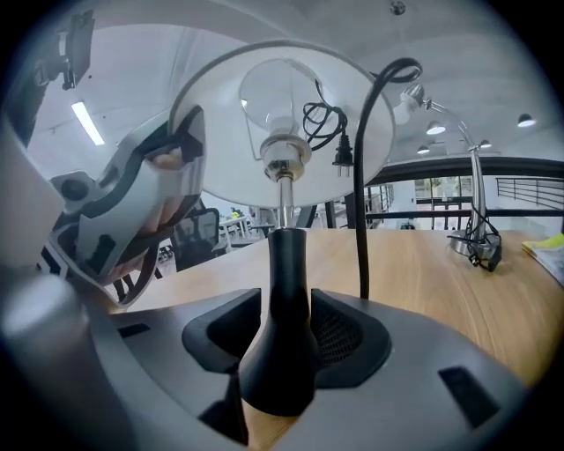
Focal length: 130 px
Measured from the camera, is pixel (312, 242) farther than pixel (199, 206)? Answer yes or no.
no

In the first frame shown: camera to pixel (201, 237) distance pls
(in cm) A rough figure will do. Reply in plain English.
Maybe 109 cm.

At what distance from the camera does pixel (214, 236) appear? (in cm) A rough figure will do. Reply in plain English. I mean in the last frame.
Roughly 113 cm.

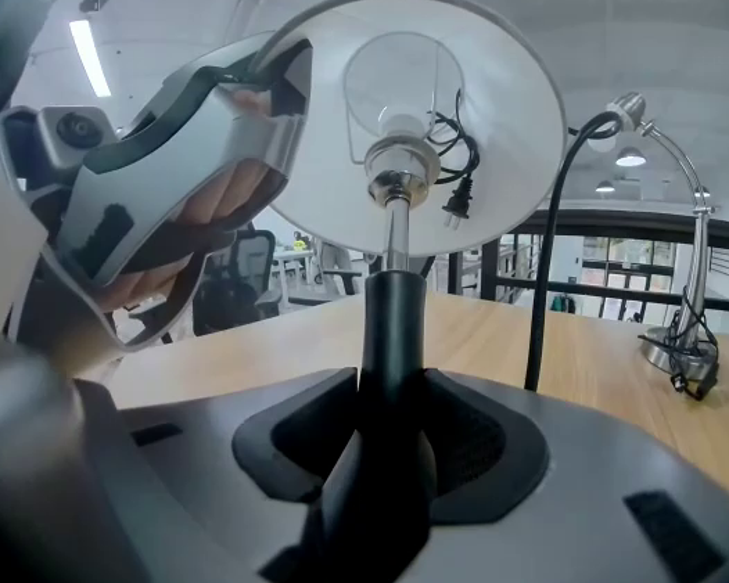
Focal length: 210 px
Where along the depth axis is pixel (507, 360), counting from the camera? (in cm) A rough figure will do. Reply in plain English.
27 cm.

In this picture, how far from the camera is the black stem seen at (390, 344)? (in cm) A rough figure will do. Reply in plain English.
Estimated at 10 cm.

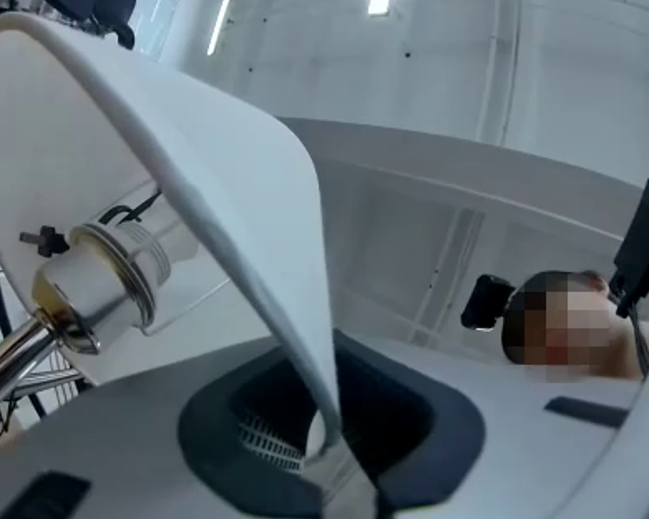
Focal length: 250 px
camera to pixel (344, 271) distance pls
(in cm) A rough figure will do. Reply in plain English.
Estimated at 298 cm.

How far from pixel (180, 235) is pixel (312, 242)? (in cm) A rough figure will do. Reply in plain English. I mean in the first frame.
My estimate is 117 cm.

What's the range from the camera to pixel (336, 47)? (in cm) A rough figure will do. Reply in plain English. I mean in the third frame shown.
Close to 262 cm.

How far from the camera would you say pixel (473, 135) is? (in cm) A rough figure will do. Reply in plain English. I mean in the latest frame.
It's 193 cm away.

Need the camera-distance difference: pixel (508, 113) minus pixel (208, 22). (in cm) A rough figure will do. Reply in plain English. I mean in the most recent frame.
Around -153 cm, I think.

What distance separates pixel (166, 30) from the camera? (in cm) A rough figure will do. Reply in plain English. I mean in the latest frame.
Estimated at 300 cm.

